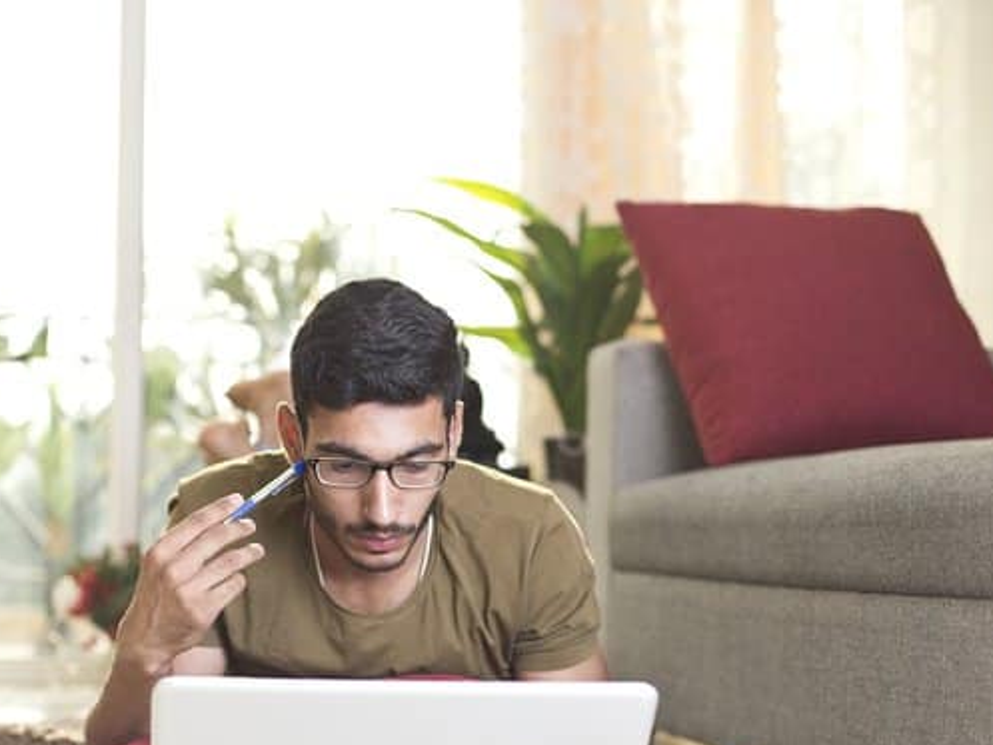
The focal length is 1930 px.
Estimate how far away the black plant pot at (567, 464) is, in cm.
407.0
